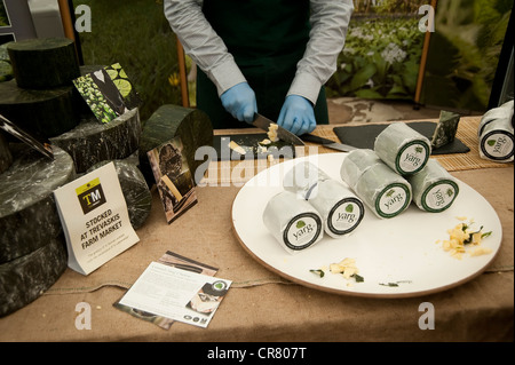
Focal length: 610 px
distant one of the dark green cheese block seen at x=101, y=140, the leaflet seen at x=176, y=294:
the dark green cheese block
the brochure on table seen at x=94, y=219 width (real):
0.4 ft
the brochure on table seen at x=94, y=219 measured length:
0.7 ft
